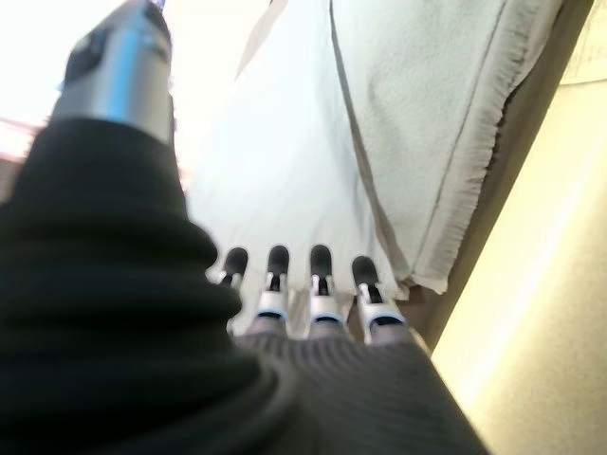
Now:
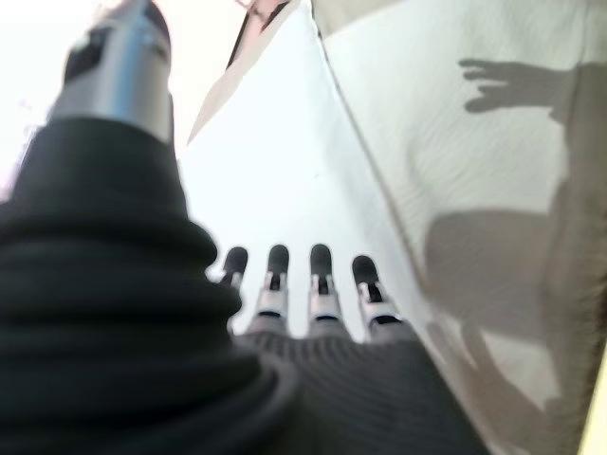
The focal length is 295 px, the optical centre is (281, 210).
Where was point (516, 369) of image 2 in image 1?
[414, 225]
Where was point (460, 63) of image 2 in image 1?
[420, 16]
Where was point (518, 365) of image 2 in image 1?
[416, 223]
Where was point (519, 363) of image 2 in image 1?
[417, 222]
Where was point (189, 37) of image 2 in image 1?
out of view
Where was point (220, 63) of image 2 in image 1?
out of view
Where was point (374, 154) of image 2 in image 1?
[352, 92]
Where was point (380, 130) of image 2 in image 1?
[359, 73]
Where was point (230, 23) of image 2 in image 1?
out of view
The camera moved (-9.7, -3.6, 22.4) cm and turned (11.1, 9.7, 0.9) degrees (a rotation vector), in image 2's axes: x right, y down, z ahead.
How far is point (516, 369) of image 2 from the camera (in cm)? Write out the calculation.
Match in image 1: (414, 225)
Lens distortion: too large to triangulate
Depth by eye: about 30.8 cm
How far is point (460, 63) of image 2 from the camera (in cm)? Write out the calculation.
Match in image 1: (420, 16)
Lens distortion: too large to triangulate
Depth by eye: about 40.8 cm
